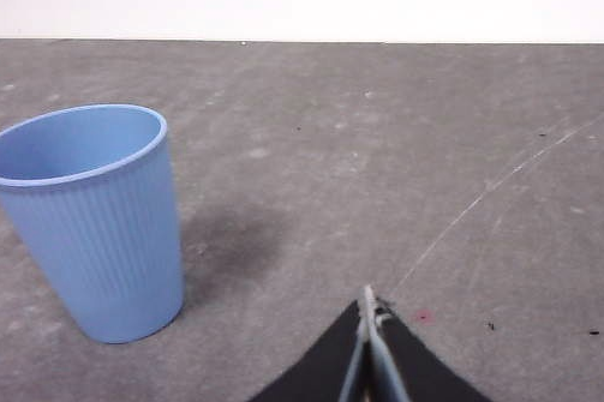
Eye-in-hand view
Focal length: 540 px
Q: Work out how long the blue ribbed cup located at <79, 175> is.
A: 122 millimeters.
